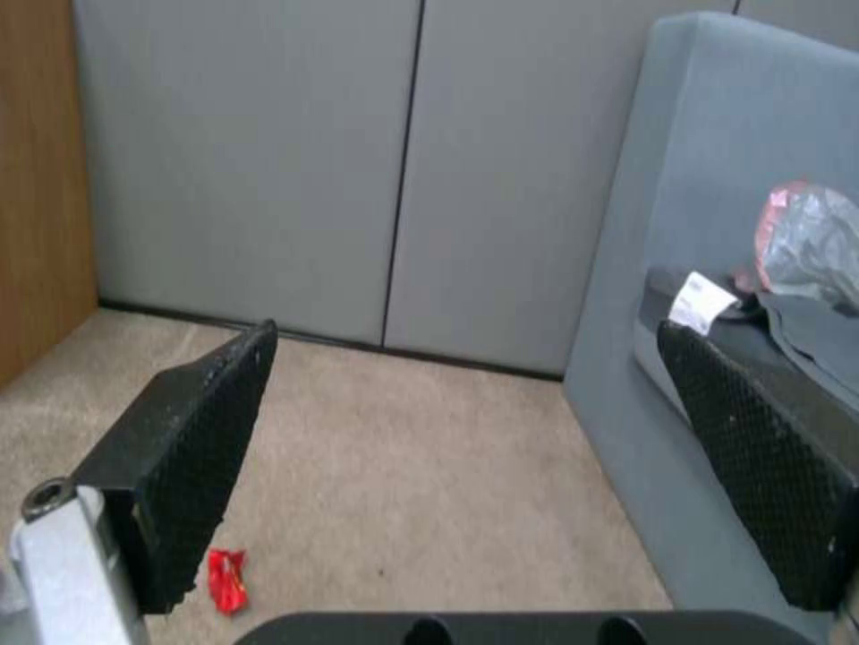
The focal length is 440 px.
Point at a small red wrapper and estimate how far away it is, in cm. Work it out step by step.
Position in the image: (228, 592)
Opposite edges: (208, 582), (242, 582)
Apparent size = 242 − 208 = 34 px
Real size ≈ 3.9 cm
Depth = focal length × real size ÷ apparent size = 440 × 3.9 ÷ 34 = 50.5 cm
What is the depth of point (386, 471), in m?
0.697
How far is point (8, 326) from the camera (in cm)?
65.5
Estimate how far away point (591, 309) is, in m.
0.907
